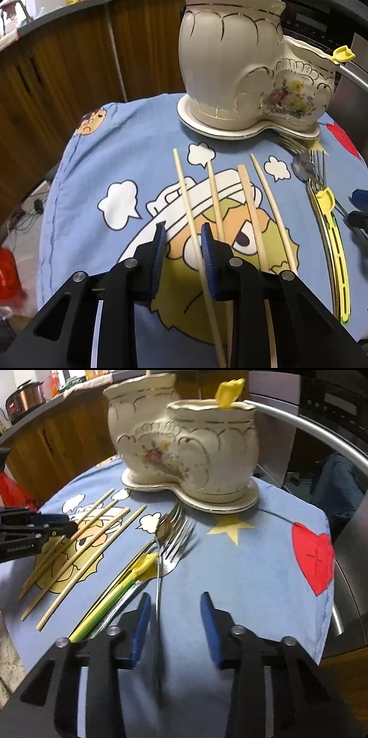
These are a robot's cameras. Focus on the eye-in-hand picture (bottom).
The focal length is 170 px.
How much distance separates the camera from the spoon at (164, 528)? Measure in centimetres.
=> 16.8 centimetres
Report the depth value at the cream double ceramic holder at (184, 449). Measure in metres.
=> 0.126 metres
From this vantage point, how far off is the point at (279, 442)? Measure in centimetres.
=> 29.7 centimetres
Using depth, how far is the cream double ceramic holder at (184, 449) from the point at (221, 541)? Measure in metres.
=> 0.092 metres
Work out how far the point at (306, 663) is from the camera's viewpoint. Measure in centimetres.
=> 5.1 centimetres
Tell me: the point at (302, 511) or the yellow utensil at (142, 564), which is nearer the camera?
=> The yellow utensil at (142, 564)
